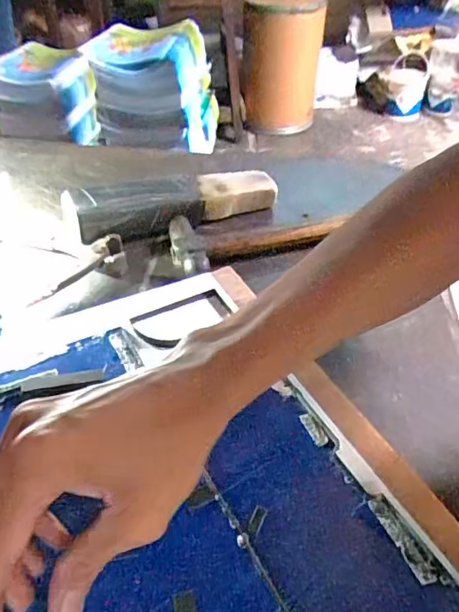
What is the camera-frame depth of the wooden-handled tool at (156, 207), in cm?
51.0
